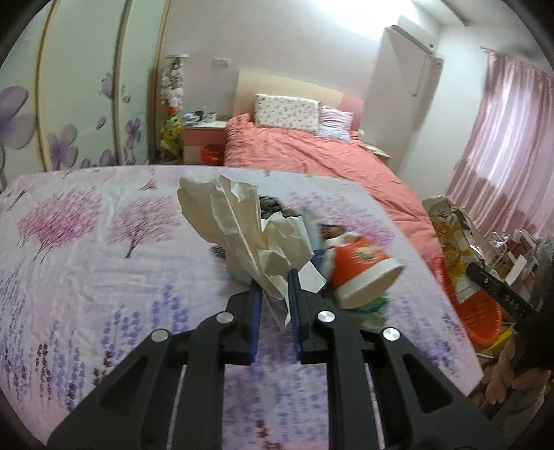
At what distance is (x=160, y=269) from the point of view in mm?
231

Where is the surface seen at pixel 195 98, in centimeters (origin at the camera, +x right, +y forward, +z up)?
(-82.9, 179.2, 129.9)

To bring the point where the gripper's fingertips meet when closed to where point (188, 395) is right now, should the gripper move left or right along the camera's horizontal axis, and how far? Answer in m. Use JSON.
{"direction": "left", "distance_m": 0.022}

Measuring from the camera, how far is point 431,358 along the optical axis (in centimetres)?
19.0

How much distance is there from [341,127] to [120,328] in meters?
2.43

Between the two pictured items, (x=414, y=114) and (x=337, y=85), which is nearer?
(x=337, y=85)

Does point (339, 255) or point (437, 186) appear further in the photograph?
point (437, 186)

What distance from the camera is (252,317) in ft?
0.25

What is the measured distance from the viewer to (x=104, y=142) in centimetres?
98.8

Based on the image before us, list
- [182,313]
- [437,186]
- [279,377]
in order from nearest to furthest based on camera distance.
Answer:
[279,377], [182,313], [437,186]

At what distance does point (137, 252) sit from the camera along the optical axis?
241 mm

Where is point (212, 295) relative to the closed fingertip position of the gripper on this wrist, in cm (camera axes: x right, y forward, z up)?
(-7.1, 9.4, -4.4)

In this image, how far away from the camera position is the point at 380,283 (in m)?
0.21

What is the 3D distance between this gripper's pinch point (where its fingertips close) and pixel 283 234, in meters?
0.03

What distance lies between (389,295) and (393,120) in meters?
2.96

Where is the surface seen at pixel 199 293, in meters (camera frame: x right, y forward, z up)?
(-0.087, 0.221, -0.077)

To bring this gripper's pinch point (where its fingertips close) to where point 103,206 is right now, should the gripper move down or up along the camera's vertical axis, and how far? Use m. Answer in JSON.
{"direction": "up", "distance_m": 0.070}

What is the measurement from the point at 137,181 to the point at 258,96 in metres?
1.82

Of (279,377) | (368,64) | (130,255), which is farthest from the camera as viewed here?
(368,64)

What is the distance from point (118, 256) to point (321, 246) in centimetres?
26.7

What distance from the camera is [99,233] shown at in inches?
9.60

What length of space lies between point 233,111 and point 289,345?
7.165 feet

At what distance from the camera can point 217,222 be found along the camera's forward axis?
0.357ft

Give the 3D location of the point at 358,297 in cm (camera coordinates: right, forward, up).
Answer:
(8.9, 21.1, -7.8)

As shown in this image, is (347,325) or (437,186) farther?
(437,186)

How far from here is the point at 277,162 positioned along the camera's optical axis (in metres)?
1.23

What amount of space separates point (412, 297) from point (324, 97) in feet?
7.56
